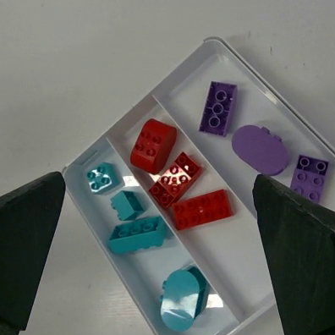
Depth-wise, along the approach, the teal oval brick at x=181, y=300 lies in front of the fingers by 0.5 inches.
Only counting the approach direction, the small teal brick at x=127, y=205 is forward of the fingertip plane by 4.4 inches.
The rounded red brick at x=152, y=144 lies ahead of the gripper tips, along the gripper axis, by 6.4 inches.
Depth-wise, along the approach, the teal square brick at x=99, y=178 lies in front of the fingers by 6.0 inches.
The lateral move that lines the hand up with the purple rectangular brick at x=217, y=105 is 2.4 inches to the right.
